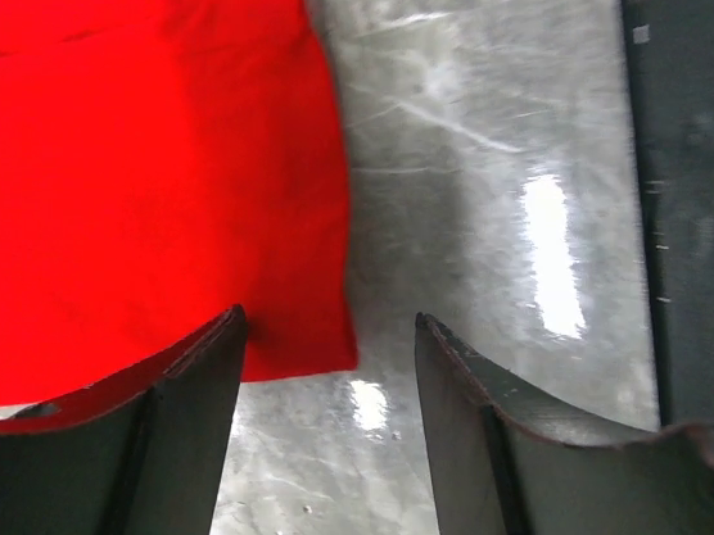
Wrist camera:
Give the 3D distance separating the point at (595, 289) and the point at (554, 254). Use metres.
about 0.016 metres

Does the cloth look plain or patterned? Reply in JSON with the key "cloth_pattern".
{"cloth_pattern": "plain"}

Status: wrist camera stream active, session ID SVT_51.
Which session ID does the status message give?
The session ID is SVT_51.

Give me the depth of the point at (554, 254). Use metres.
about 0.149 metres

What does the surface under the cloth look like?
It is a shiny, smooth grey surface with lighter streaks and bright reflections.

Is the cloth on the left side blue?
No, it's red.

